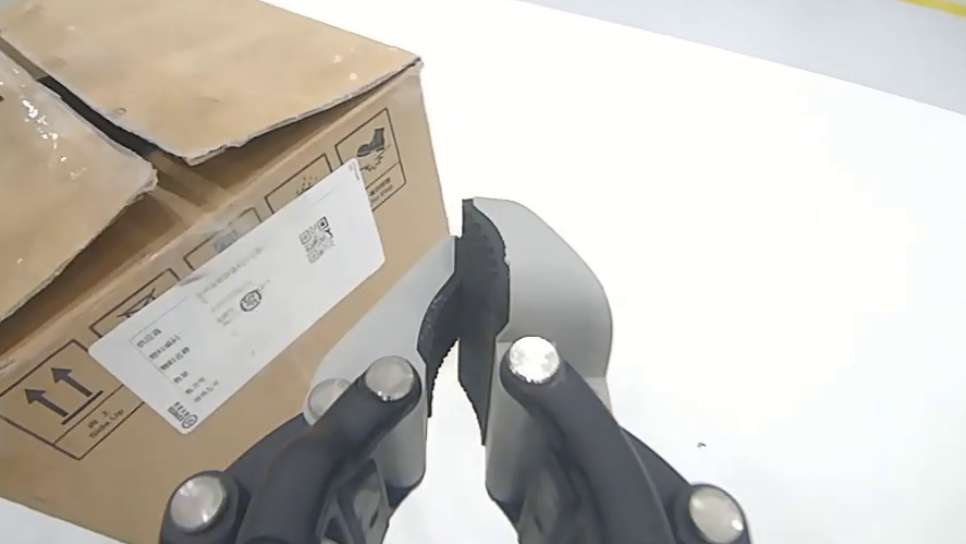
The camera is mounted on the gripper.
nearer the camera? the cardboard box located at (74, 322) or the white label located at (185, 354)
The cardboard box.
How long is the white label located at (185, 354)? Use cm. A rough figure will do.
About 13 cm.
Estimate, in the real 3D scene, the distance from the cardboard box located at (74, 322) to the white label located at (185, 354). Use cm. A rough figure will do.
About 5 cm.
